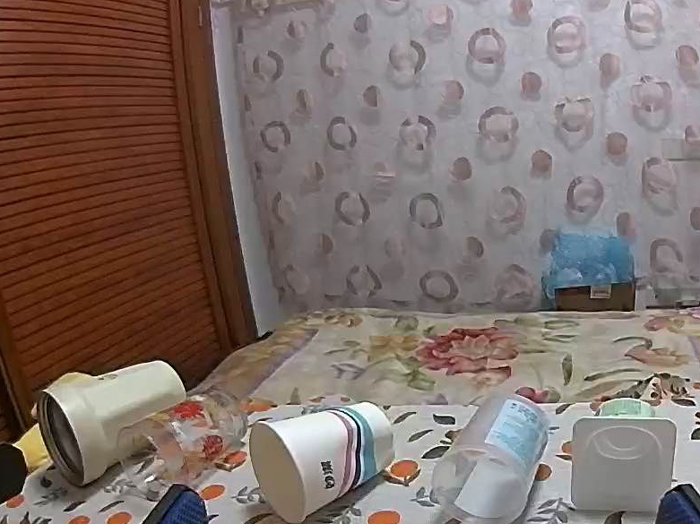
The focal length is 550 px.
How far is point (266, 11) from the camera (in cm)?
207.5
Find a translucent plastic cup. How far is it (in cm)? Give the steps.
Pixel: (491, 459)
Endpoints: (454, 442), (534, 478)
Apparent span = √((534 − 454)² + (478 − 442)²) = 88 px
True span ≈ 5.2 cm
Depth = focal length × true span ÷ apparent span = 550 × 5.2 ÷ 88 = 32.5 cm
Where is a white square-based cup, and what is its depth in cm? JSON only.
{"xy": [618, 463], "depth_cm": 31.3}
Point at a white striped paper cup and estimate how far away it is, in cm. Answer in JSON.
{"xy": [318, 454], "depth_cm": 33.6}
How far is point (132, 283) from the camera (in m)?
1.145
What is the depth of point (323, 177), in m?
2.289
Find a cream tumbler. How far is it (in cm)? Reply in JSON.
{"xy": [108, 419], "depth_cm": 40.8}
